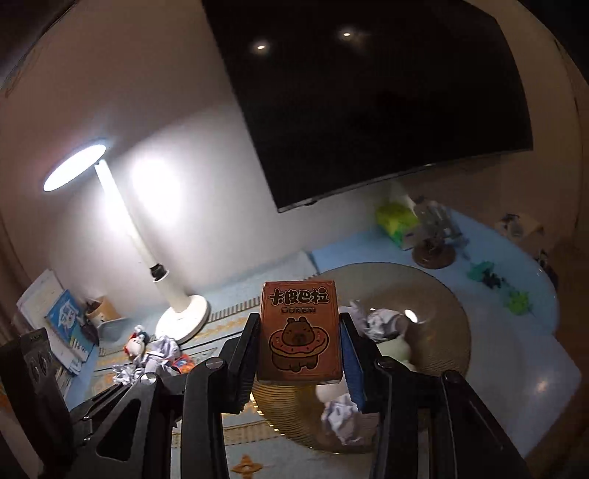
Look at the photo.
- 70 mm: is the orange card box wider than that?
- no
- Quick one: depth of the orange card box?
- 103 mm
